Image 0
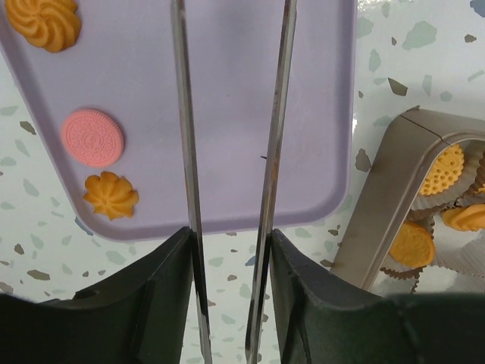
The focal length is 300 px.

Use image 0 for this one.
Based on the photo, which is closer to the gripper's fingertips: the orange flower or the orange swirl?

The orange flower

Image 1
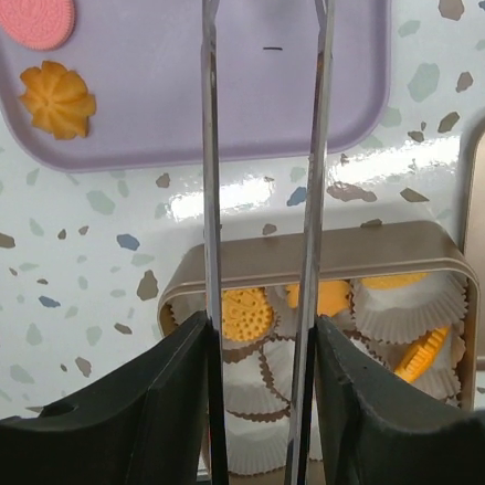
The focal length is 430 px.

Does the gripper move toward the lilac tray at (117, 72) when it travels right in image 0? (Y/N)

N

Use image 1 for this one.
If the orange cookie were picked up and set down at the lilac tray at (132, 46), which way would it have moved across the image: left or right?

Right

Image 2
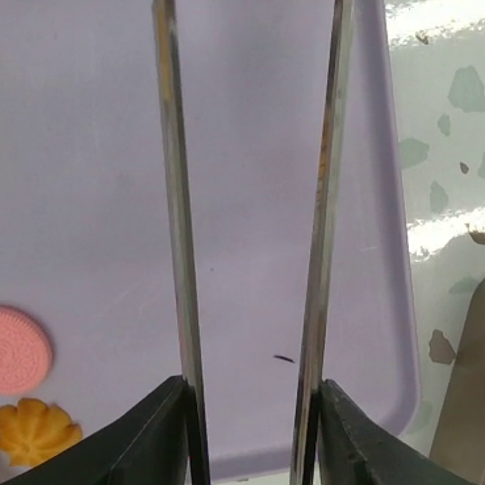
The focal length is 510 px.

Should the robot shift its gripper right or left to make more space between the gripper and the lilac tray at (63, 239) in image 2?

Right

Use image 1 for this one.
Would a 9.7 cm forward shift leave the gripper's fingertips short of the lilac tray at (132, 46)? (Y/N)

Y

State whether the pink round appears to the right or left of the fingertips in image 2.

Left

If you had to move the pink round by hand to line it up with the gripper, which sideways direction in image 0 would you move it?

Right

